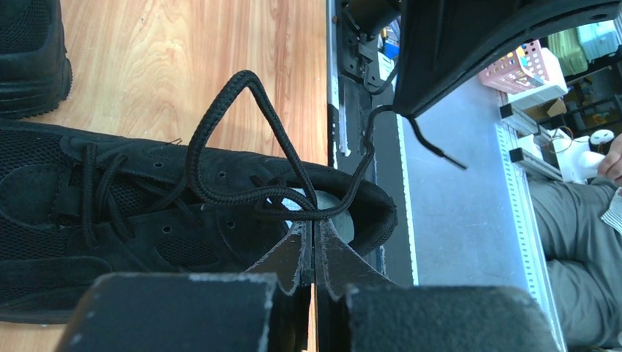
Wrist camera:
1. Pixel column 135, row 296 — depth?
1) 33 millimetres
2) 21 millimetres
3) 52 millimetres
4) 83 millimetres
1
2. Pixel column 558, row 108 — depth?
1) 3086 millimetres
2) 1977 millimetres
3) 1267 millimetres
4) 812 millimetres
1
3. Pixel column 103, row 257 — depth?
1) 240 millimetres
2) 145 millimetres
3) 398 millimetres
2
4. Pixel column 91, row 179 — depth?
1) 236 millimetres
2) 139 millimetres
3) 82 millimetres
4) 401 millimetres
2
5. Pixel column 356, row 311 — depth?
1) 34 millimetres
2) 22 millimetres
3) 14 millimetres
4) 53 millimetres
1
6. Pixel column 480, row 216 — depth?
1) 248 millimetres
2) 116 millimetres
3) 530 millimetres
3
